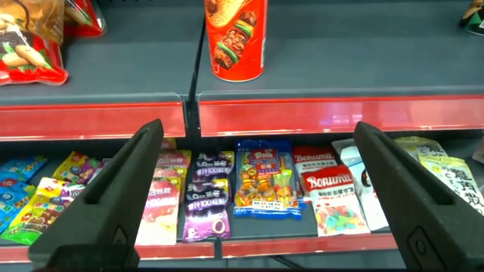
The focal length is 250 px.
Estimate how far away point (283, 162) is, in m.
0.679
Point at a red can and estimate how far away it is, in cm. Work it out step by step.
Location: (236, 38)
Opposite edges: (209, 41), (264, 41)
Size in the image = 264 - 209 = 55 px
Real size ≈ 6.0 cm
Distance = focal length · real size / size in the image = 250 · 6.0 / 55 = 27.3 cm
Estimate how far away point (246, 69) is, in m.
0.281
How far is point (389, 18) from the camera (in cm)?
43.3
